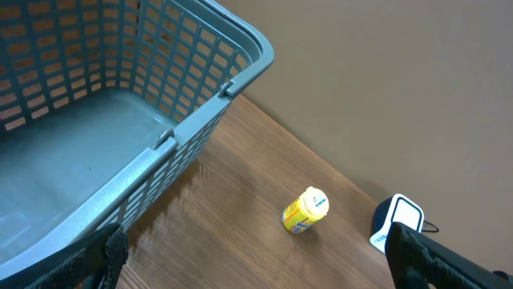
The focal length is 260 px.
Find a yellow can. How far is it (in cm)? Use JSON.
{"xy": [309, 208], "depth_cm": 47.1}
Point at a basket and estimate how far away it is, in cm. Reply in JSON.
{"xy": [127, 71], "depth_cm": 50.7}
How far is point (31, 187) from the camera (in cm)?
36.8
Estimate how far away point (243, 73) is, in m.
0.302
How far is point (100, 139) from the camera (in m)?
0.456
